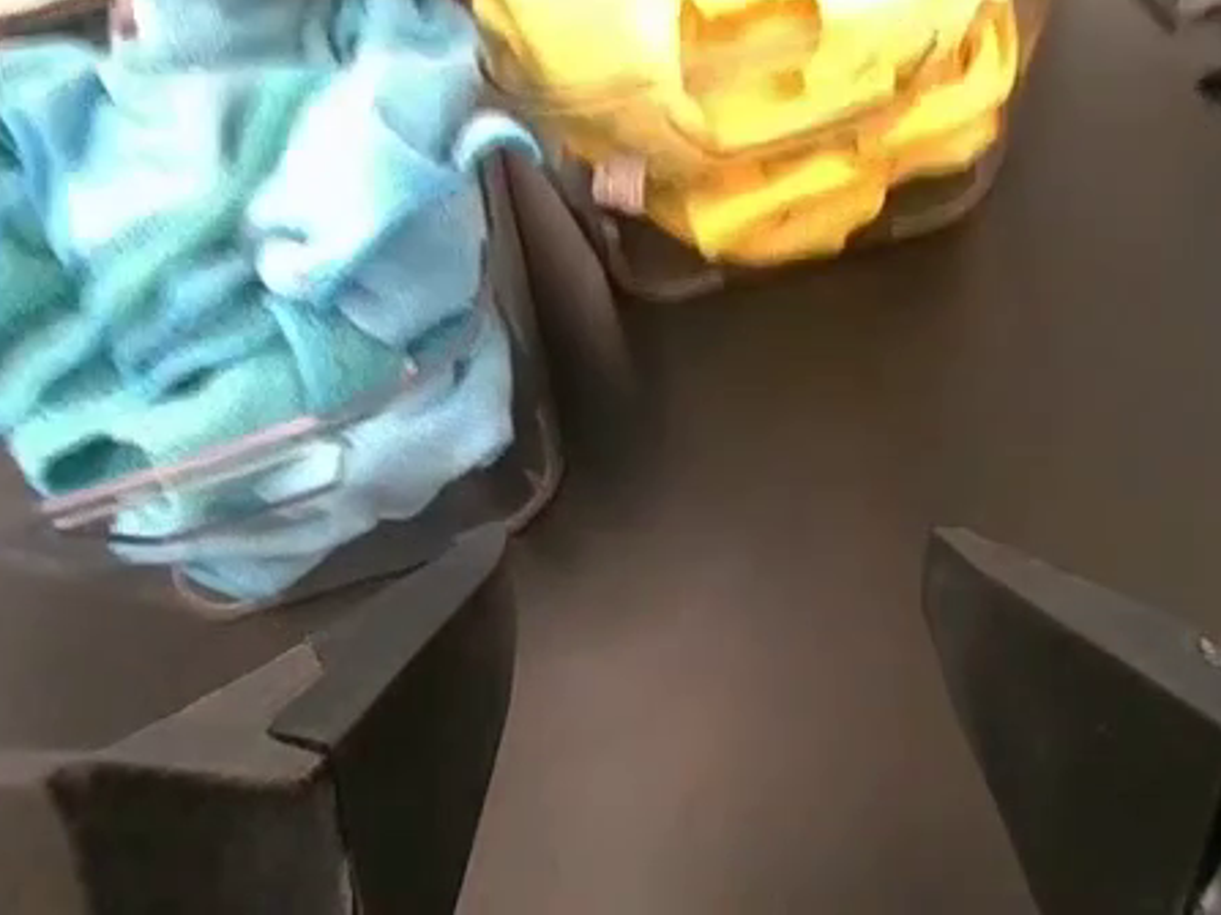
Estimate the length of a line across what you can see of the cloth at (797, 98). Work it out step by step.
True span ≈ 14.9 cm
Opposite edges: (517, 98), (1006, 98)
Span in the image = 1006 - 517 = 489 px
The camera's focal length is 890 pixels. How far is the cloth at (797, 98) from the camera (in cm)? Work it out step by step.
Depth = focal length * true span / span in the image = 890 * 14.9 / 489 = 27.1 cm
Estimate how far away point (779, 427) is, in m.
0.294
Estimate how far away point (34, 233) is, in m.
0.216
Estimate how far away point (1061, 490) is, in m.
0.264
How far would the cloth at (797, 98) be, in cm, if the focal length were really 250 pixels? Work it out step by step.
Depth = focal length * true span / span in the image = 250 * 14.9 / 489 = 7.6 cm
